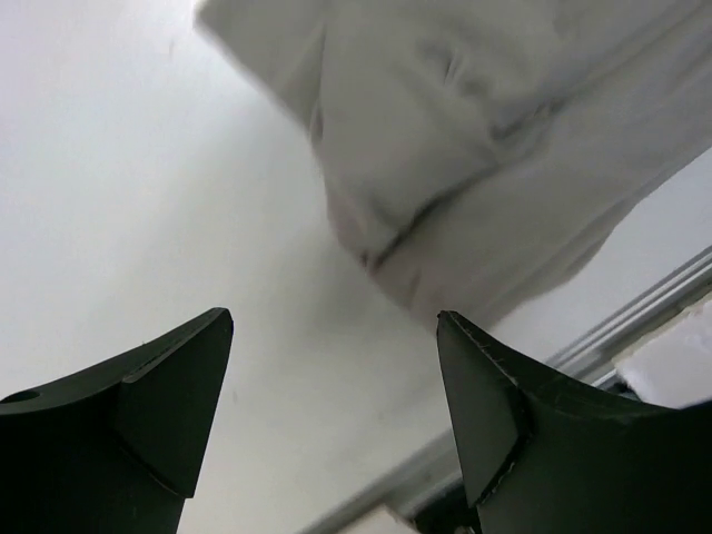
How far into the scene is the point at 490,156, counting from the camera?
8.9 in
Roughly how far is the point at 490,156 from pixel 547,313 in the actual scene?
4.5 in
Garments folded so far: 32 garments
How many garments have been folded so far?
32 garments
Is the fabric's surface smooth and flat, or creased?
Creased, with several folds.
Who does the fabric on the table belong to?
The photo can't tell us.
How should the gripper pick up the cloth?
Pinch a raised fold gently.
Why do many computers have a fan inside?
A fan moves air through the computer to keep its parts from overheating.
